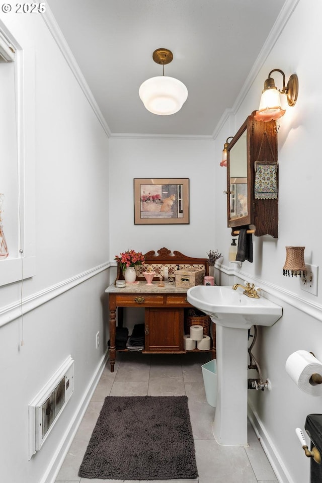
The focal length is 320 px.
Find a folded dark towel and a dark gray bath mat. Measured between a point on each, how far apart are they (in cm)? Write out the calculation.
Folded dark towel: pixel (244, 246), depth ~ 188.9 cm
Dark gray bath mat: pixel (142, 440), depth ~ 178.2 cm
Difference across the image ~ 122.3 cm
Depth difference = 188.9 - 178.2 = 10.7 cm
Straight-line distance = sqrt(difference across the image**2 + depth difference**2) = sqrt(122.3**2 + 10.7**2) = 122.8 cm
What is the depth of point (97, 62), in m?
1.880
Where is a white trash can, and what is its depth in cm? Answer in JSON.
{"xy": [210, 381], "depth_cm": 194.4}
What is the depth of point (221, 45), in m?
1.758
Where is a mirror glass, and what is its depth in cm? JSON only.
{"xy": [238, 178], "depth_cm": 198.6}
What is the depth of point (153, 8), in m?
1.520
